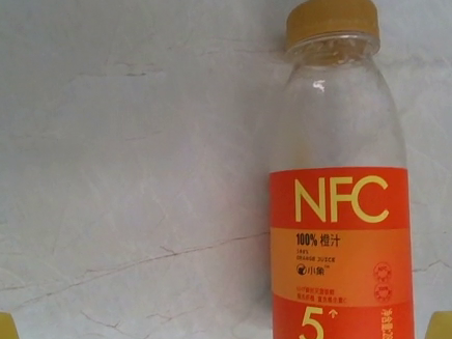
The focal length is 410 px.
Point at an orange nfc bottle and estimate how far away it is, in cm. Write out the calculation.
Location: (340, 222)
Edge pixels: (270, 198), (408, 193)
Span in pixels = sqrt((408 - 270)**2 + (198 - 193)**2) = 138 px
True span ~ 5.4 cm
Depth = focal length * true span / span in pixels = 410 * 5.4 / 138 = 16.0 cm
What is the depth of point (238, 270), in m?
0.193
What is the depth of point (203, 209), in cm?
18.6
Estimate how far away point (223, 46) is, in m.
0.187
